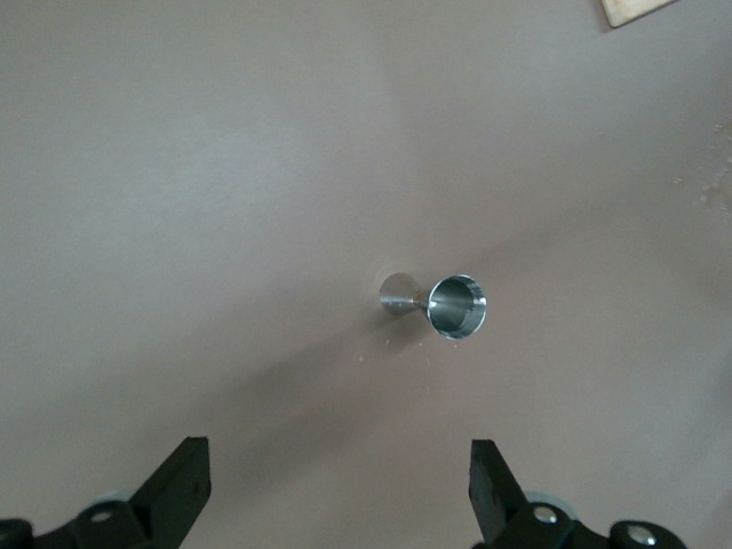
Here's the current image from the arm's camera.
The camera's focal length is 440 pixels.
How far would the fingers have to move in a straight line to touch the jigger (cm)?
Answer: 19.5
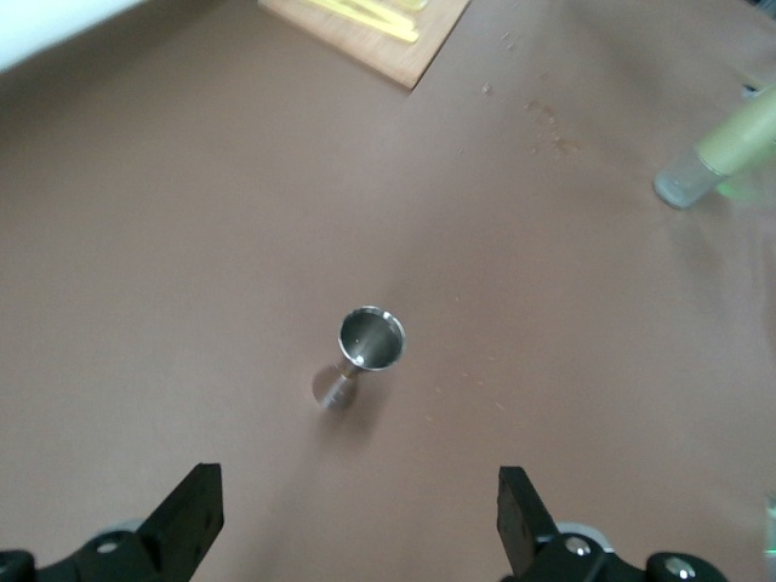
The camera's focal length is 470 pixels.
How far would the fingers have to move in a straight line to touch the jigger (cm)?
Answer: 20.1
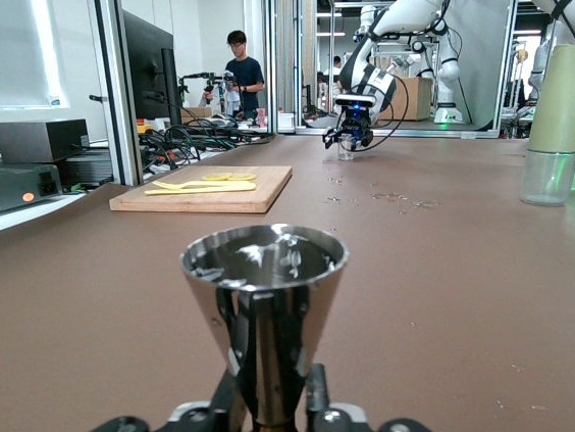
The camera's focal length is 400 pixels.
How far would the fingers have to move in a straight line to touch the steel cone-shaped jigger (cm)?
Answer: 8.3
